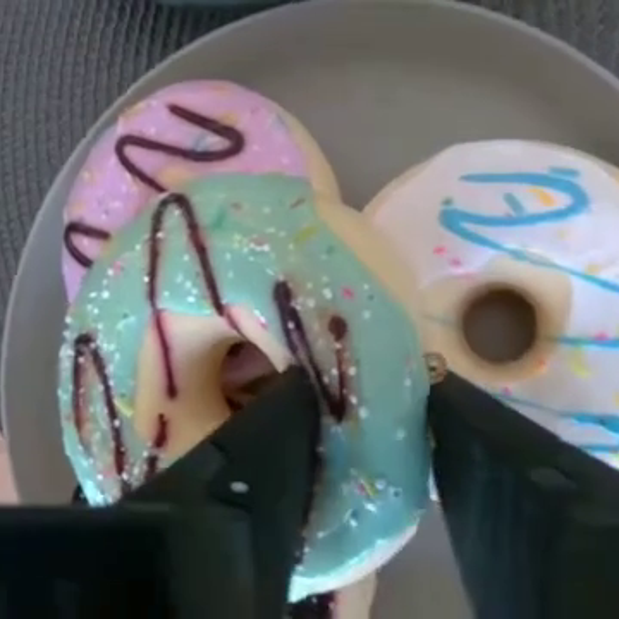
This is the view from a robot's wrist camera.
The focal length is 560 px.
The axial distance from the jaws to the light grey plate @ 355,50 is 6.8 centimetres.
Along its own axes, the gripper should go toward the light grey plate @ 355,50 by 0.1 centimetres to the left and 6.8 centimetres up.
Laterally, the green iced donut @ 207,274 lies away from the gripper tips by 3.0 centimetres to the left.
